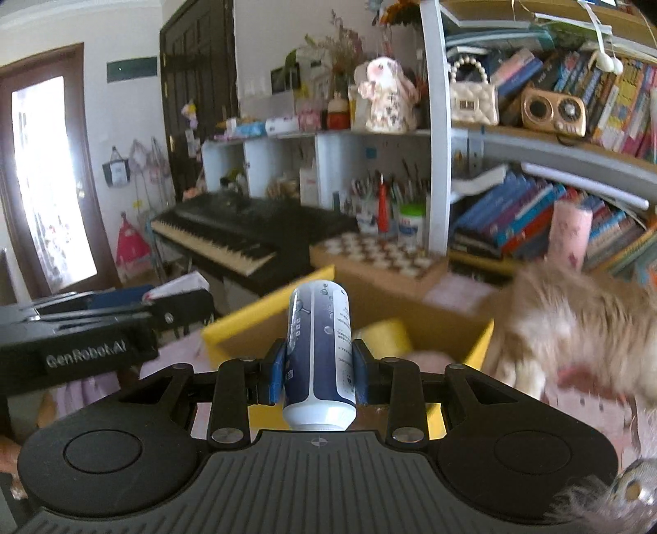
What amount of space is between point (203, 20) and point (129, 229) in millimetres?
1670

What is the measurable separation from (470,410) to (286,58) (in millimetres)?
1263

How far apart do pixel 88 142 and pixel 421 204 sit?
2.383 meters

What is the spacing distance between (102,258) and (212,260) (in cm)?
200.0

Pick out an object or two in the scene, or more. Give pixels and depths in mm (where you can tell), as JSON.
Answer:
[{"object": "yellow-rimmed cardboard box", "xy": [267, 306], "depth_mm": 360}, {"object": "black keyboard", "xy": [230, 238], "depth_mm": 870}, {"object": "blue-and-white tube", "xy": [320, 353], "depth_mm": 111}, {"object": "blurred furry animal", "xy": [583, 329]}]

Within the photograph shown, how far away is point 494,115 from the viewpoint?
0.461 meters

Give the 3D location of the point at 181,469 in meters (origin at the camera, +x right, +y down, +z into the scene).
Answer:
(-0.025, 0.036, 0.044)

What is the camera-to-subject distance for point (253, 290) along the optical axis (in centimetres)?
66.8

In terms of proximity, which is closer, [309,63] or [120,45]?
[309,63]

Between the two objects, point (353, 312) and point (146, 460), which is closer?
point (146, 460)

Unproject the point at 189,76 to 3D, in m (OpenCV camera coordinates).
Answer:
(-0.858, -1.327, 1.630)

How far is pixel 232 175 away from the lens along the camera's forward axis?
55.78 inches

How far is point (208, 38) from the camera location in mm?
1365

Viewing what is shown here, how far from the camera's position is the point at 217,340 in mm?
317

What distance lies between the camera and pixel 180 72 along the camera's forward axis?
169.5cm

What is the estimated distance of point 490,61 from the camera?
42.9 centimetres

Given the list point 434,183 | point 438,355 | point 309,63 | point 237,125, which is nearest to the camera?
point 438,355

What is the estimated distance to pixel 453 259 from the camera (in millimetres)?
651
